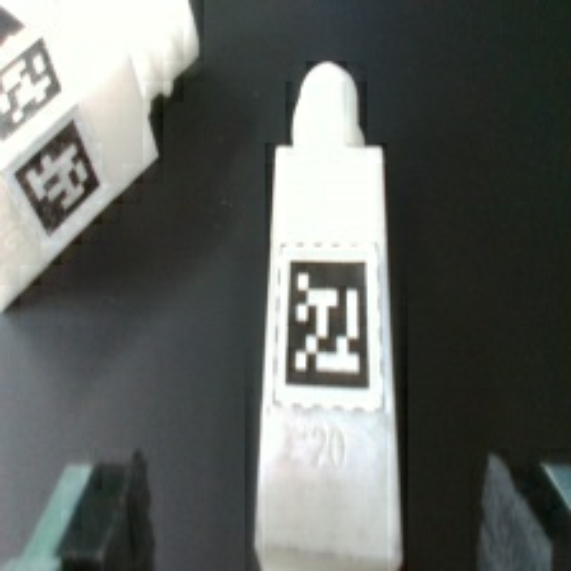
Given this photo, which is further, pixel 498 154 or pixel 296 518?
pixel 498 154

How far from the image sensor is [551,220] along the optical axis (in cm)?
13.9

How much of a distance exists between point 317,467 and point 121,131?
101 millimetres

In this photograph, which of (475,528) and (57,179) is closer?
(475,528)

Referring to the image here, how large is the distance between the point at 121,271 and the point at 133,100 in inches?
1.34

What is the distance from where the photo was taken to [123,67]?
0.444ft

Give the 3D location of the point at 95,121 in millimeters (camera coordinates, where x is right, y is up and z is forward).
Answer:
(-65, 30, 136)

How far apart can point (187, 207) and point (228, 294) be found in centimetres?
2.8

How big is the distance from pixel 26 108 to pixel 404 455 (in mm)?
131

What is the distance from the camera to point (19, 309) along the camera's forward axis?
14.0cm

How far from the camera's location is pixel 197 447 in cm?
12.2

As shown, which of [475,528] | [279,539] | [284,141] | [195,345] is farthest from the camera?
[284,141]

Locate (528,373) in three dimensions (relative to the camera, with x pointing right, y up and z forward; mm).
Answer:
(73, -16, 123)

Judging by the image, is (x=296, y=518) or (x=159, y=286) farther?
(x=159, y=286)

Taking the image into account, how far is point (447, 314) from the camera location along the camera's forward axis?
0.131 meters

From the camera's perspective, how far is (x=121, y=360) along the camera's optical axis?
0.132 m

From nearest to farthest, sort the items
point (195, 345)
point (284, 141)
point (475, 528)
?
point (475, 528)
point (195, 345)
point (284, 141)

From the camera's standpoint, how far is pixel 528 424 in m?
0.118

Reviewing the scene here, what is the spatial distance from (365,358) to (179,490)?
0.061m

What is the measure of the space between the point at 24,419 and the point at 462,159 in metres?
0.158

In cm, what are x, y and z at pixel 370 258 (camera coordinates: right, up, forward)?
(2.1, 0.3, 10.1)

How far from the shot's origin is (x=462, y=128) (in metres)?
0.154

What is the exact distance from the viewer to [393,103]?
0.160 m
